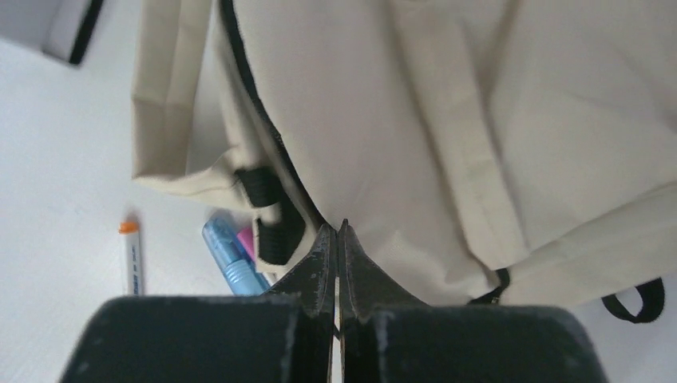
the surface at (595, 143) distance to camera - 26 centimetres
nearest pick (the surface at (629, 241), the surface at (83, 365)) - the surface at (83, 365)
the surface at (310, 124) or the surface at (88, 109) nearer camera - the surface at (310, 124)
